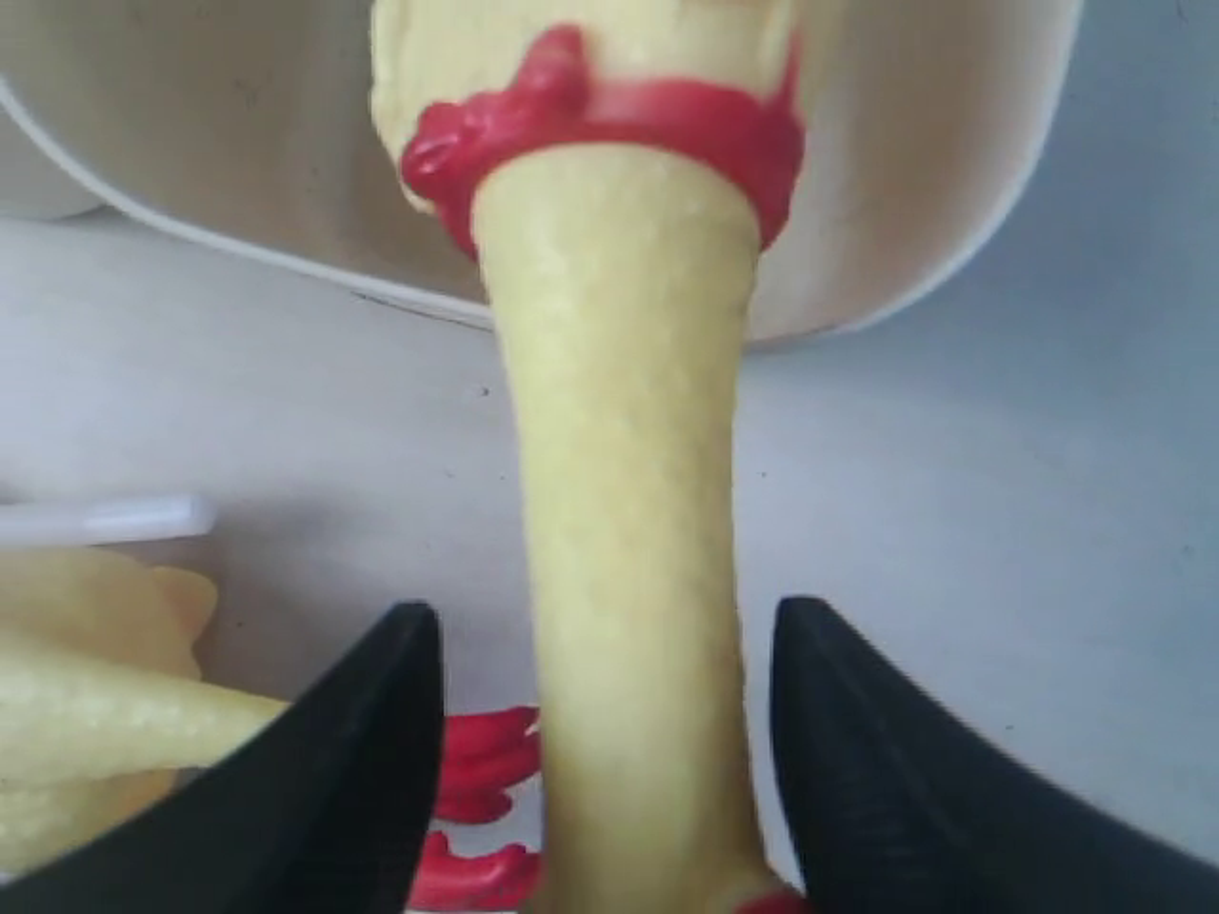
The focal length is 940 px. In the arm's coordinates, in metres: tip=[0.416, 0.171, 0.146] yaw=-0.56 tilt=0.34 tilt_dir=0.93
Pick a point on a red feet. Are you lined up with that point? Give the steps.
Red feet: pixel (492, 753)
Spot straight below the gripper: (602, 665)
Error right in the picture ≈ -0.019 m
Error up in the picture ≈ -0.038 m
Picture right, in the arm's axes = (cos(yaw), sin(yaw)) = (cos(-0.56), sin(-0.56)) = (0.847, -0.531)
Picture up, in the arm's axes = (-sin(yaw), cos(yaw)) = (0.531, 0.847)
Move = error right * picture right + error up * picture up = -0.019 * (0.847, -0.531) + (-0.038) * (0.531, 0.847) = (-0.036, -0.022) m
New position = tip + move = (0.416, 0.171) + (-0.036, -0.022) = (0.380, 0.149) m
Length of the move = sqrt((-0.036)^2 + (-0.022)^2) = 0.042 m
Lined up (within 0.02 m)? 0.042 >= 0.02, so no
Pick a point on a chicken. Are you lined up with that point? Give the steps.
Chicken: pixel (606, 151)
Spot straight below the gripper: (602, 665)
Error right in the picture ≈ 0.000 m
Error up in the picture ≈ 0.067 m
Picture right, in the arm's axes = (cos(yaw), sin(yaw)) = (cos(-0.56), sin(-0.56)) = (0.847, -0.531)
Picture up, in the arm's axes = (-sin(yaw), cos(yaw)) = (0.531, 0.847)
Move = error right * picture right + error up * picture up = 0.000 * (0.847, -0.531) + 0.067 * (0.531, 0.847) = (0.036, 0.057) m
New position = tip + move = (0.416, 0.171) + (0.036, 0.057) = (0.452, 0.228) m
Length of the move = sqrt(0.036^2 + 0.057^2) = 0.067 m
Lined up (within 0.02 m)? 0.067 >= 0.02, so no
